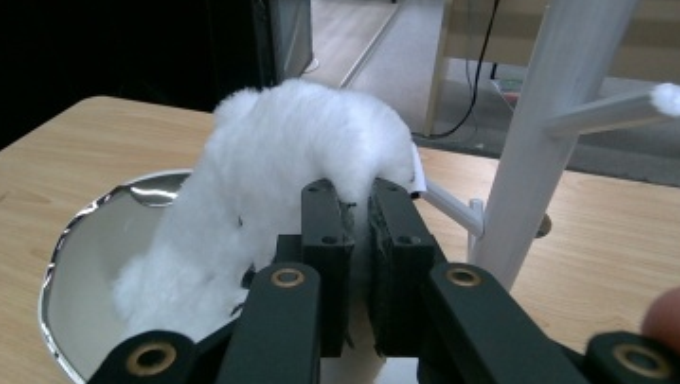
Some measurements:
<question>The point at (624, 150) and the point at (648, 271): which is further from the camera?</question>
<answer>the point at (624, 150)</answer>
<question>How much distance separates the camera from the point at (391, 12) (m)? No need to be exact.</question>
<answer>around 2.8 meters</answer>
<question>does the camera sit more than 0.1 meters from the point at (0, 335)</question>
<answer>yes</answer>
<question>From the camera, how far is the point at (518, 25) (m)? No need to be exact.</question>
<answer>around 1.3 meters</answer>
